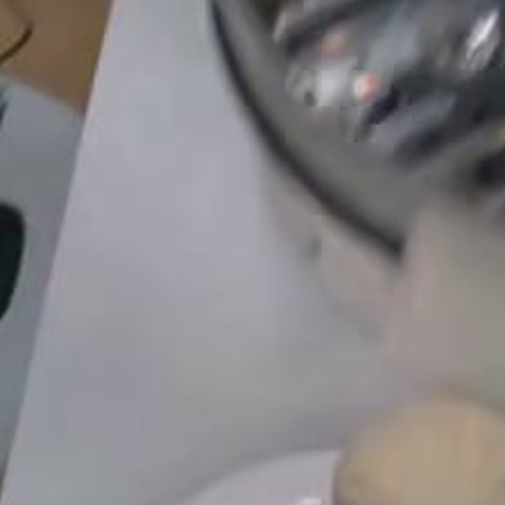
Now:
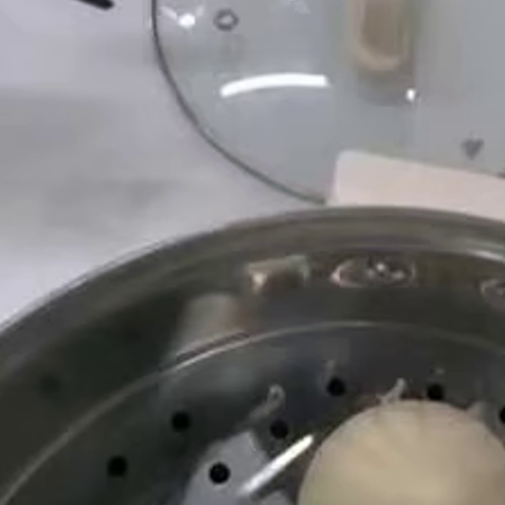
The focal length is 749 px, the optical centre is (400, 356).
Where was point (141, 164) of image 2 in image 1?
out of view
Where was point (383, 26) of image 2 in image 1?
out of view
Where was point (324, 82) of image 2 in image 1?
out of view
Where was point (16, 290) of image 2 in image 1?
out of view
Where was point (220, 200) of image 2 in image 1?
out of view
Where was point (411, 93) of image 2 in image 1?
out of view
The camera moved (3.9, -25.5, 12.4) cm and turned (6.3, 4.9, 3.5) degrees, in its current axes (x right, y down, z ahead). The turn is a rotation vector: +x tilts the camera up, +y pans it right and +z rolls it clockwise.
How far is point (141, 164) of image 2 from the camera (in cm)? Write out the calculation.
In image 1: out of view, so can't triangulate
Estimated depth ≈ 44.1 cm
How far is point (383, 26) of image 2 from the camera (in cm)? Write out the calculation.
In image 1: out of view, so can't triangulate
Estimated depth ≈ 43.2 cm
